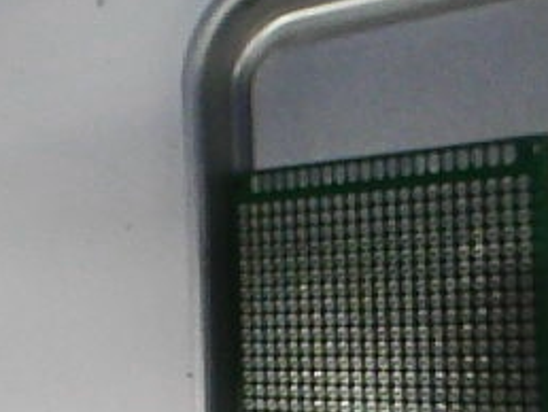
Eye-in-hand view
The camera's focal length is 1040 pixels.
Looking at the spot at pixel (519, 109) and the spot at pixel (230, 300), the one further back is the spot at pixel (230, 300).
The image puts the silver tray at (224, 60) at a depth of 193 mm.
In camera coordinates, the spot at pixel (247, 136) has a depth of 193 mm.
Relative to the camera, the green circuit board at (398, 391) sits at a depth of 172 mm.
The range from the camera to the spot at pixel (160, 357) is 206 mm.
The camera sees the spot at pixel (134, 128) at a depth of 213 mm.
